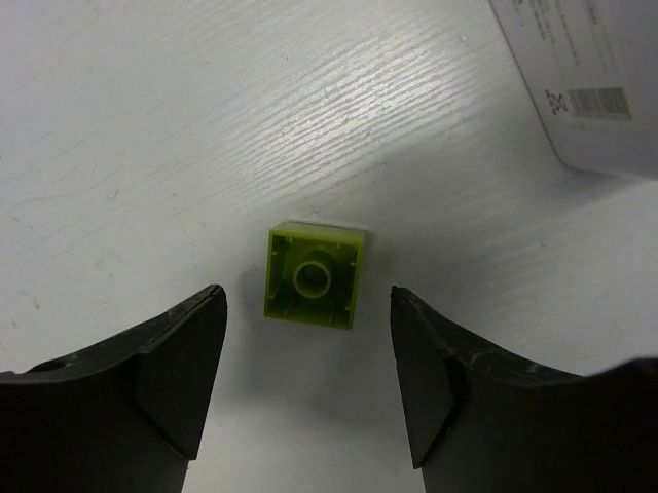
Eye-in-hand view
Compute the lateral displacement of the green lego at pixel (314, 259) from the center of the fingertips. Report lengths in inches. Tell me briefly.

Approximately 0.1 in right.

